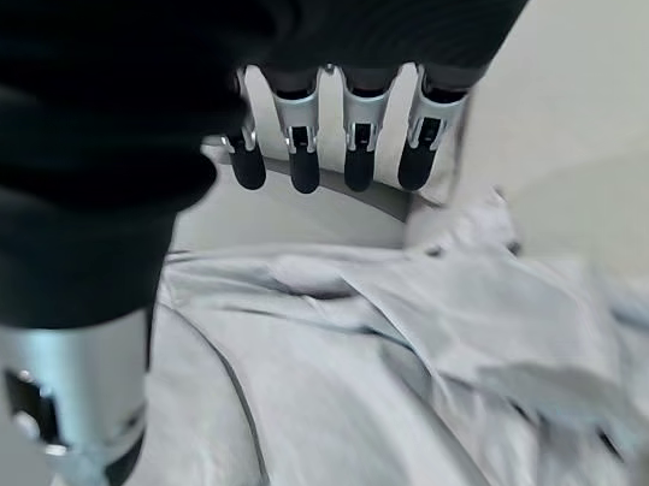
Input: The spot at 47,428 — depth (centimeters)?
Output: 6.2 cm
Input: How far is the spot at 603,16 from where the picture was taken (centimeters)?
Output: 31.6 cm
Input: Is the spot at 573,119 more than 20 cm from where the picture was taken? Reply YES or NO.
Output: YES
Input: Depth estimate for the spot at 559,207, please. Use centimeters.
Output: 29.8 cm
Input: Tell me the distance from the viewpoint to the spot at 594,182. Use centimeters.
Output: 28.0 cm
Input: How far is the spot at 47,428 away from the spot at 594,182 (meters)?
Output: 0.335 m
